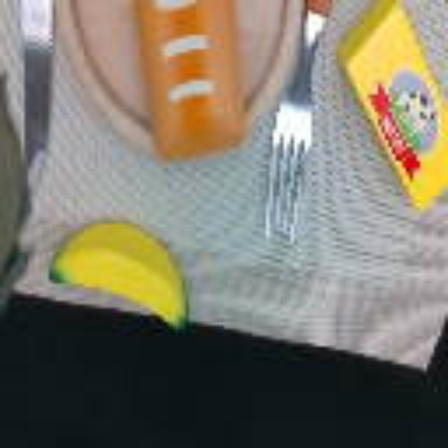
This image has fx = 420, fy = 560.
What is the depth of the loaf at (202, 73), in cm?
20.3
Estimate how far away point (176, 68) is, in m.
0.201
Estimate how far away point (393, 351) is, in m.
0.294
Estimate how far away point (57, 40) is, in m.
0.228
